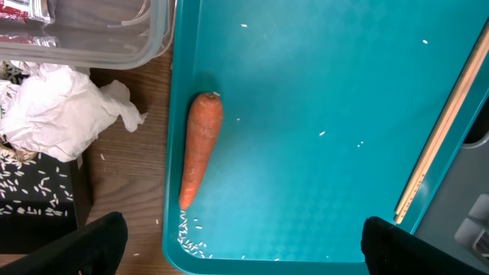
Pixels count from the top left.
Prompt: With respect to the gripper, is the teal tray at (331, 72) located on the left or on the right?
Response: Should be right.

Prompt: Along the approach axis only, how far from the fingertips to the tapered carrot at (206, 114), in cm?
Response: The tapered carrot at (206, 114) is 12.4 cm ahead.

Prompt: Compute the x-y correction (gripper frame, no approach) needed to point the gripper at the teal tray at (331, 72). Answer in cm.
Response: The in-plane displacement from the gripper axis to the teal tray at (331, 72) amounts to 8.2 cm to the right and 2.5 cm up.

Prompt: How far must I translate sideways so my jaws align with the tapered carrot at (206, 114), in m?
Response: Roughly 0.031 m to the left for the tapered carrot at (206, 114).

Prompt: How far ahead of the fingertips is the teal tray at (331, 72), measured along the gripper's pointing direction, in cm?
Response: Close to 16.4 cm.

